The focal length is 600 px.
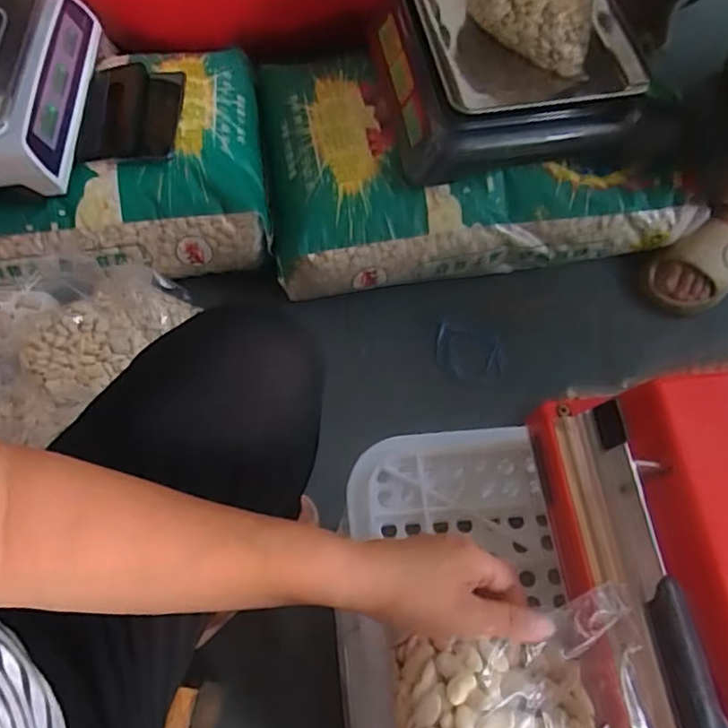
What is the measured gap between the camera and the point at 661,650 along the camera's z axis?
342 mm

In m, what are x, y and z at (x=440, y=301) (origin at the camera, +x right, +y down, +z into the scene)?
(0.105, -0.086, 0.882)

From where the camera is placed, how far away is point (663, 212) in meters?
0.865

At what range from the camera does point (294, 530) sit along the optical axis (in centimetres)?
33.8

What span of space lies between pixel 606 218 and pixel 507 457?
0.505 metres

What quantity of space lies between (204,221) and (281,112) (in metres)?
0.215

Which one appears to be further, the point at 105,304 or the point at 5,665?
the point at 105,304

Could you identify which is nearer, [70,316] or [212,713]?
[212,713]

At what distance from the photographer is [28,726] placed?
290mm

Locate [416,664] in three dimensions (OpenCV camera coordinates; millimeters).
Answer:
(32, 189, 364)

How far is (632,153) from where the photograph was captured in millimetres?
834

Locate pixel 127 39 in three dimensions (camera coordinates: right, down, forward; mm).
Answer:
(-411, -556, 1039)

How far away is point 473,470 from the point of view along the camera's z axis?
47.8 cm

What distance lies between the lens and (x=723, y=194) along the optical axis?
862mm

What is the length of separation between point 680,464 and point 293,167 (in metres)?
0.649

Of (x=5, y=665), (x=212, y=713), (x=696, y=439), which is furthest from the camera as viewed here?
(x=212, y=713)

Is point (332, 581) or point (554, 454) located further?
point (554, 454)

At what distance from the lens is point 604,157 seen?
82.8cm

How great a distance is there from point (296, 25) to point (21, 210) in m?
0.530

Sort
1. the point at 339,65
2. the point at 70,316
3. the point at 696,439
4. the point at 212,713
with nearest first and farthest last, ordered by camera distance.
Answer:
the point at 696,439 → the point at 212,713 → the point at 70,316 → the point at 339,65

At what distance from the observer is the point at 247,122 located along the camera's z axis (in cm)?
87.3

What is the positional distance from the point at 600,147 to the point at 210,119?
508 mm

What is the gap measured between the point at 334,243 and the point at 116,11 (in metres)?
0.551
